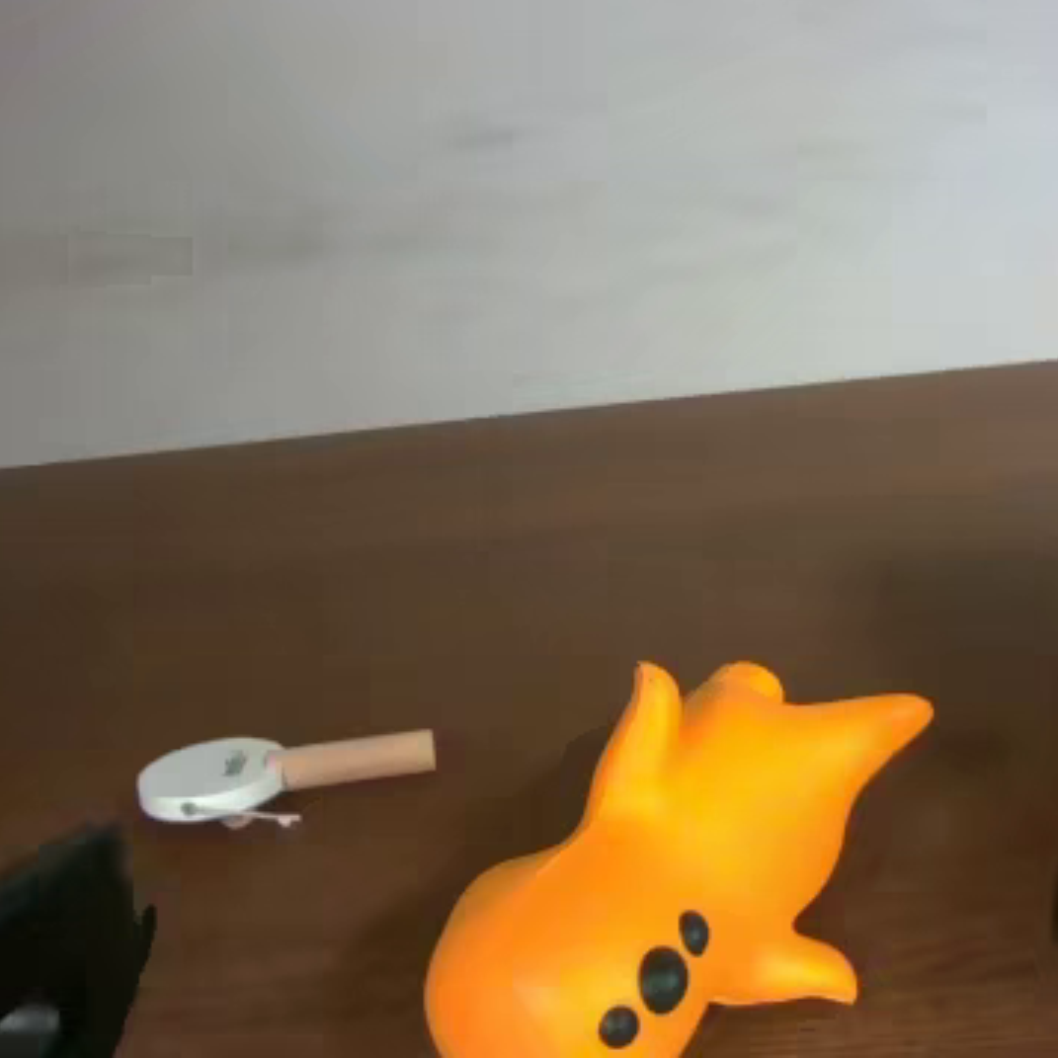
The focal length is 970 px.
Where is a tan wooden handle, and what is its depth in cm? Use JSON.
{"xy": [380, 757], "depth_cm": 34.0}
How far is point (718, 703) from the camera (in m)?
0.27
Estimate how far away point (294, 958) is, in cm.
28.6
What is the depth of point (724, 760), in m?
0.26
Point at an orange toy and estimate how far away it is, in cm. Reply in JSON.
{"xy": [617, 929], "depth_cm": 21.4}
